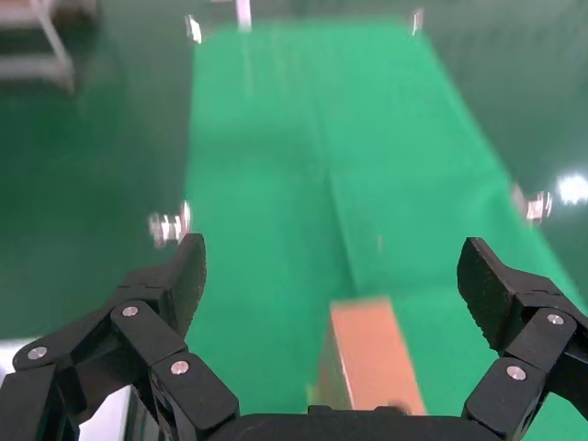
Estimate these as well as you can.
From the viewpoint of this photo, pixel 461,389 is 43.5 cm away.
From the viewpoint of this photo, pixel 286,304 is 52.3 cm away.
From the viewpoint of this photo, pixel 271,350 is 48.6 cm away.
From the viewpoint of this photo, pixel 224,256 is 57.6 cm away.
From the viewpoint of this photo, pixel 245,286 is 54.5 cm away.
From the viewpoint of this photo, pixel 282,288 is 53.7 cm away.
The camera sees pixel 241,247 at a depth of 58.1 cm.
